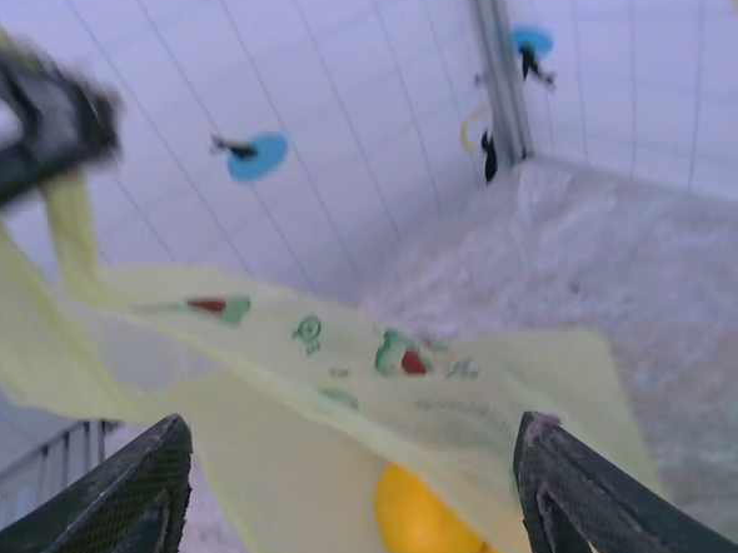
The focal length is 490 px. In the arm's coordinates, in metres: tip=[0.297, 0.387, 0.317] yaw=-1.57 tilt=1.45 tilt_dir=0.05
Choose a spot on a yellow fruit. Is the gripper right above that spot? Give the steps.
Yellow fruit: pixel (419, 517)
Going straight down, the gripper lands: below the picture
Error right in the picture ≈ -0.046 m
Error up in the picture ≈ 0.110 m
Picture right, in the arm's axes = (cos(yaw), sin(yaw)) = (cos(-1.57), sin(-1.57)) = (0.001, -1.000)
Picture up, in the arm's axes = (-sin(yaw), cos(yaw)) = (1.000, 0.001)
Move = error right × picture right + error up × picture up = -0.046 × (0.001, -1.000) + 0.110 × (1.000, 0.001) = (0.110, 0.046) m
Target = tip + move = (0.297, 0.387) + (0.110, 0.046) = (0.407, 0.433) m
Length of the move = √(0.110² + 0.046²) = 0.119 m
Lined up (within 0.02 m)? 0.119 ≥ 0.02, so no
